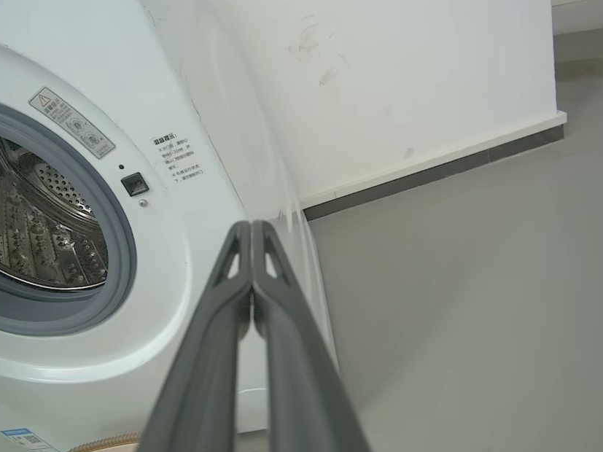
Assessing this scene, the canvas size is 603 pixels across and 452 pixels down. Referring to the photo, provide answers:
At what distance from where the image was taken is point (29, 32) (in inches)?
9.95

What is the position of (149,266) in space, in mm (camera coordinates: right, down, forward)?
(-183, 49, 417)

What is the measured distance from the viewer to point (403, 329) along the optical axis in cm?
70.4

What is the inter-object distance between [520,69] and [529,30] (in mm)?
85

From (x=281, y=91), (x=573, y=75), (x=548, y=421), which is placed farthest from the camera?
(x=573, y=75)

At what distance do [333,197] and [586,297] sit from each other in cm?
58.1

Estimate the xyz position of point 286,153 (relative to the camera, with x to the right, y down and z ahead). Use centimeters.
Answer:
(-4.0, -19.7, 97.5)

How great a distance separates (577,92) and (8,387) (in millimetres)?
1577

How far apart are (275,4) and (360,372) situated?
30.54 inches

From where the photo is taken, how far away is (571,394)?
1.763ft

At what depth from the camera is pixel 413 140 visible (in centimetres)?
97.4

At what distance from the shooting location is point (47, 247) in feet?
2.296

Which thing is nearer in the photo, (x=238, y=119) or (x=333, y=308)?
(x=238, y=119)

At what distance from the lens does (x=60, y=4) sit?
0.246m

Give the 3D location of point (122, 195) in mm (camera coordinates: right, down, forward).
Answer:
(-190, -33, 362)

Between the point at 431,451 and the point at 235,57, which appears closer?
the point at 431,451

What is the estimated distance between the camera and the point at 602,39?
128.8 cm

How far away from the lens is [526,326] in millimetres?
637

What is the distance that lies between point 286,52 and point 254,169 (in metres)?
0.492

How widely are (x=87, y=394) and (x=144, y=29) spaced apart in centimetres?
53.3

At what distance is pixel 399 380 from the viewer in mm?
628

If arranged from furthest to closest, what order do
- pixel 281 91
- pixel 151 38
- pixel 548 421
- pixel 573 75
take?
pixel 573 75 → pixel 281 91 → pixel 548 421 → pixel 151 38

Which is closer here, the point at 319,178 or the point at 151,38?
the point at 151,38
